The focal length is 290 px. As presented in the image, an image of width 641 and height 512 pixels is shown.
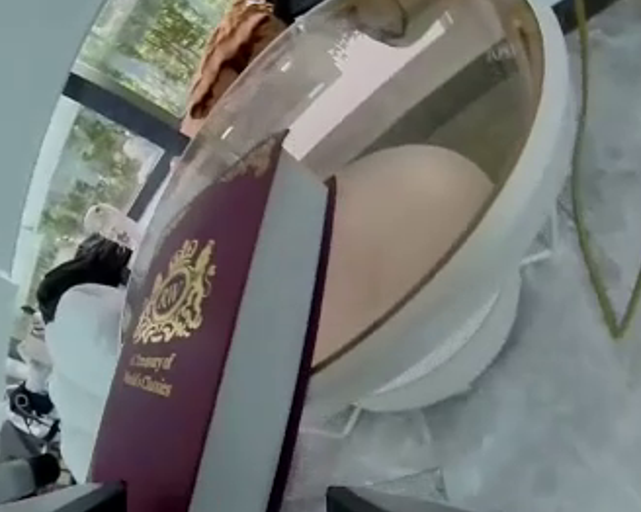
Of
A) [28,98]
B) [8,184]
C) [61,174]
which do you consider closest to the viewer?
[28,98]

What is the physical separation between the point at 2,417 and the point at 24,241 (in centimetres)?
177.8

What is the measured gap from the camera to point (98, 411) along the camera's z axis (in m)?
0.689

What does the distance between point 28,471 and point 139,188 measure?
1.082 metres

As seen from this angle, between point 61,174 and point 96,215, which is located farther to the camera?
point 61,174

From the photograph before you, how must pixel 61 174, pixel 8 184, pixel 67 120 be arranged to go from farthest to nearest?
1. pixel 61 174
2. pixel 67 120
3. pixel 8 184

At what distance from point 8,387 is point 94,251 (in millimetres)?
1901

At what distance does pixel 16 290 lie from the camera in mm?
850

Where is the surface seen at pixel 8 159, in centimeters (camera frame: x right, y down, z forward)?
(-88.6, -38.5, 60.1)

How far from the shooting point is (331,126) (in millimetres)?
924

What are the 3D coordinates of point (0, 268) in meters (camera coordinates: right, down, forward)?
(-1.262, -0.051, 0.768)

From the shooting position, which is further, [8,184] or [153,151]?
[153,151]

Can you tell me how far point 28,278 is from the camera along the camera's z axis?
3.321ft

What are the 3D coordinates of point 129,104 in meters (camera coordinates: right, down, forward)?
(-0.497, -0.474, 0.734)

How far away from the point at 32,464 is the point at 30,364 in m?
1.365

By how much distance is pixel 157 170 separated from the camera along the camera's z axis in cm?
93.4

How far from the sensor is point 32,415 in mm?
1020

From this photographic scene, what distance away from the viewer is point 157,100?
2.891ft

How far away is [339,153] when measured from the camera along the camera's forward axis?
827 mm

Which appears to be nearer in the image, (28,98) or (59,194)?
(28,98)

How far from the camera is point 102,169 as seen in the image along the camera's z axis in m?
1.075

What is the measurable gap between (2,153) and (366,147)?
1048 mm

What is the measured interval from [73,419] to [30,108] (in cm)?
102.7
